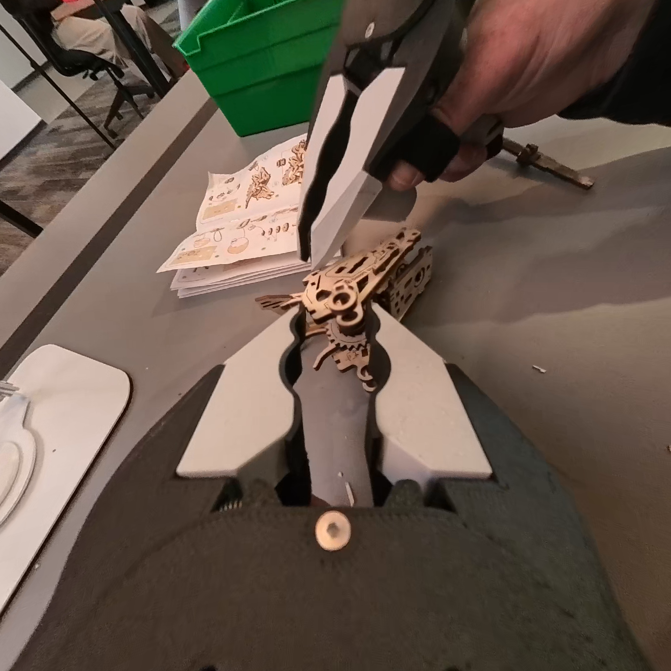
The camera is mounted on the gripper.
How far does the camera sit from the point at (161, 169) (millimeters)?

411 millimeters

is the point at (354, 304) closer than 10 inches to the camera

yes

